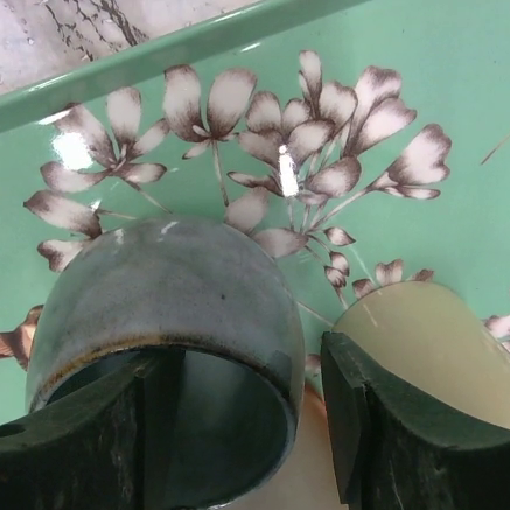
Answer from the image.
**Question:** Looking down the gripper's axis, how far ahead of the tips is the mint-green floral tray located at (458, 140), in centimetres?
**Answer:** 8.8 centimetres

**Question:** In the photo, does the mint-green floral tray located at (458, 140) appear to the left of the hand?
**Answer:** nope

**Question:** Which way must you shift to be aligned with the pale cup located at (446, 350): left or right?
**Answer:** right

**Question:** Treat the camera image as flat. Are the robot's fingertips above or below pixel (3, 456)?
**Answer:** above

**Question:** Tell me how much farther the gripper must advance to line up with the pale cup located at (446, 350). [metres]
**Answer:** 0.015 metres

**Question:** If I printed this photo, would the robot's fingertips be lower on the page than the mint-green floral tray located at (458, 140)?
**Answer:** yep

